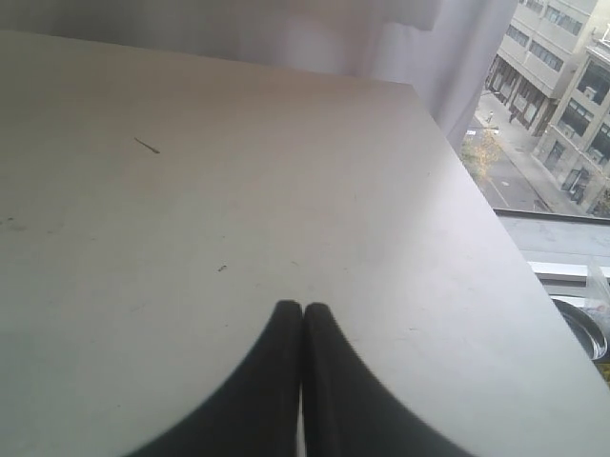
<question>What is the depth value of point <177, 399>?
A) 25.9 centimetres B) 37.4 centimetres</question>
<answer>A)</answer>
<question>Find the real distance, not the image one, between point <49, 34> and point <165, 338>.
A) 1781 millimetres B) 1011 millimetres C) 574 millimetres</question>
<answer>C)</answer>
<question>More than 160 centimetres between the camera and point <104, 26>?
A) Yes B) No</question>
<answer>B)</answer>
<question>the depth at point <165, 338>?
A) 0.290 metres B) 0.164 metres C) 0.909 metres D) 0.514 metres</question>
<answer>A)</answer>
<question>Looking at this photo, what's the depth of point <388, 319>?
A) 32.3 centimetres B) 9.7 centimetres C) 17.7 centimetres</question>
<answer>A)</answer>
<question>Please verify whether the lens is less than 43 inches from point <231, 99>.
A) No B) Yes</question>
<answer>B)</answer>
